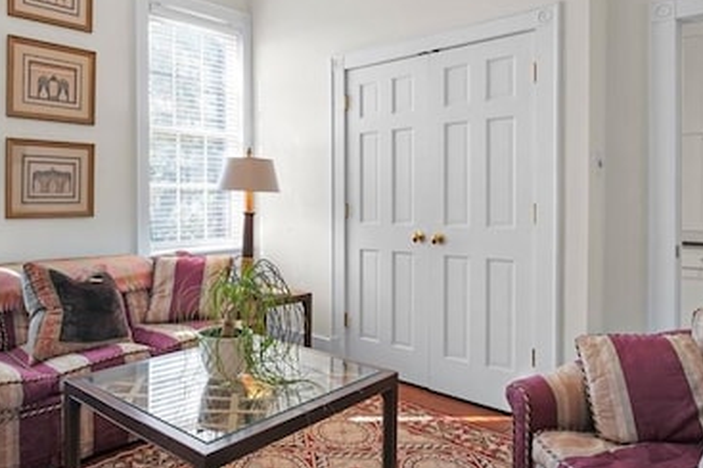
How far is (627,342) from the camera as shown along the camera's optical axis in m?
2.26

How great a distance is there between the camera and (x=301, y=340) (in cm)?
380

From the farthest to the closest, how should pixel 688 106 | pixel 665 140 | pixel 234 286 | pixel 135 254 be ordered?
1. pixel 688 106
2. pixel 135 254
3. pixel 665 140
4. pixel 234 286

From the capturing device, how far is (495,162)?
11.1ft

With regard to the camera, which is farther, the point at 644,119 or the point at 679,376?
the point at 644,119

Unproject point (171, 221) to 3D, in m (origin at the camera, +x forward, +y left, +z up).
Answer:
(3.97, 1.34, 0.09)

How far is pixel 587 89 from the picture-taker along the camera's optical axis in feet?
9.98

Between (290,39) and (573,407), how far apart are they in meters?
3.17

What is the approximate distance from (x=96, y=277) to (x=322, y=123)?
6.50ft

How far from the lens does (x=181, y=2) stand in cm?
383

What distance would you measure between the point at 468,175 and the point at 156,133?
2.13 metres

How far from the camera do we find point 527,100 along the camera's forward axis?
323 cm

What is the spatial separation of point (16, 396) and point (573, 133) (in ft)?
9.59

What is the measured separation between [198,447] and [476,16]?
2835 mm

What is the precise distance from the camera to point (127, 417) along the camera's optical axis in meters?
1.68

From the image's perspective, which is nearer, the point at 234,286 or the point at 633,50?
the point at 234,286

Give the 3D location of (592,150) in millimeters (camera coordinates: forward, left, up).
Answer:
(3087, -1184, 434)

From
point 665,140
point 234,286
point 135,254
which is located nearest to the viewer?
point 234,286

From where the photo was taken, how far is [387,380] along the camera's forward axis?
7.07 ft

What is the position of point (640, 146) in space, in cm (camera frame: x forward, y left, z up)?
(313, -142, 45)

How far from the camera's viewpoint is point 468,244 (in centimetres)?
351

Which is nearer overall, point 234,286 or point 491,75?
point 234,286

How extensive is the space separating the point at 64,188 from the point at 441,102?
2.39 meters
